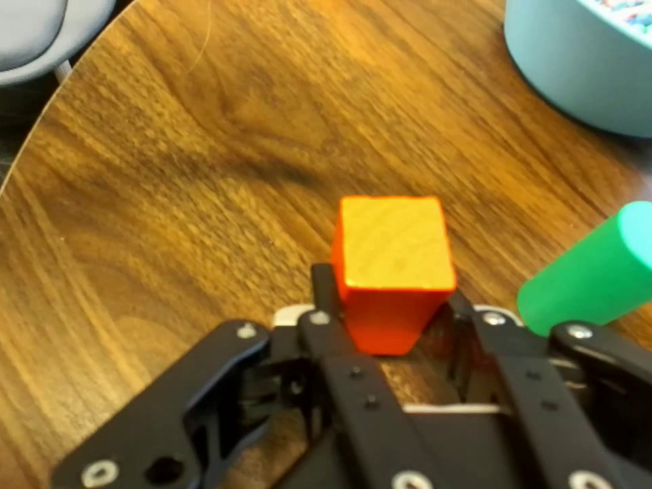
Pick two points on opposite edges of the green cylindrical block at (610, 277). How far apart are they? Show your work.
Real size ~ 2.9 cm
Opposite edges: (587, 235), (628, 311)
Apparent size = sqrt((628 - 587)**2 + (311 - 235)**2) = 86 px
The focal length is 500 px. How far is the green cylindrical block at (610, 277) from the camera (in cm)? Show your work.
Distance = focal length * real size / apparent size = 500 * 2.9 / 86 = 16.9 cm
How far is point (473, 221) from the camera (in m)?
0.228
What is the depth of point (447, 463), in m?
0.083
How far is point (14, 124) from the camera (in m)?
1.474
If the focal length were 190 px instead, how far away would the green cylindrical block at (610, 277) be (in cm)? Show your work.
Distance = focal length * real size / apparent size = 190 * 2.9 / 86 = 6.4 cm
